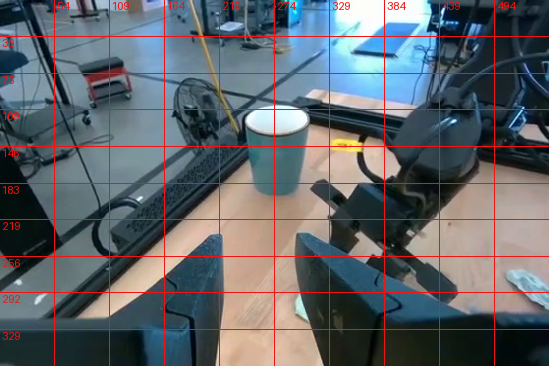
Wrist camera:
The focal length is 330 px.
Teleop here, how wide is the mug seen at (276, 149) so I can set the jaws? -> roughly 3.2 inches
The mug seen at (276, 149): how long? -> roughly 5.4 inches
